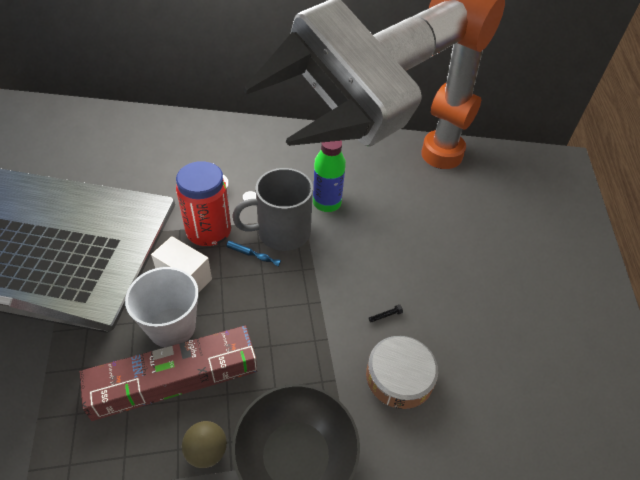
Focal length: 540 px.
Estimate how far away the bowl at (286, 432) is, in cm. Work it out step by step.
Physical size ≈ 13.5 cm
Opposite edges: (234, 432), (357, 432)
Size in the image = 357 - 234 = 123 px
Distance from the camera = focal length · physical size / size in the image = 540 · 13.5 / 123 = 59.3 cm
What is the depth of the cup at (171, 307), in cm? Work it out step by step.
Physical size ≈ 9.6 cm
Opposite edges: (142, 274), (192, 332)
Size in the image = √((192 - 142)² + (332 - 274)²) = 77 px
Distance from the camera = focal length · physical size / size in the image = 540 · 9.6 / 77 = 67.3 cm
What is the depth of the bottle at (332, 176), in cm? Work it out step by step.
Physical size ≈ 4.3 cm
Opposite edges: (314, 175), (343, 177)
Size in the image = √((343 - 314)² + (177 - 175)²) = 29 px
Distance from the camera = focal length · physical size / size in the image = 540 · 4.3 / 29 = 80.1 cm
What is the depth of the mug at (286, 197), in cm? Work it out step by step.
Physical size ≈ 11.3 cm
Opposite edges: (262, 239), (302, 173)
Size in the image = √((302 - 262)² + (239 - 173)²) = 77 px
Distance from the camera = focal length · physical size / size in the image = 540 · 11.3 / 77 = 79.2 cm
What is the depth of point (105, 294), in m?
0.725
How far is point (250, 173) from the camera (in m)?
0.906
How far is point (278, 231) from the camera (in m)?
0.770
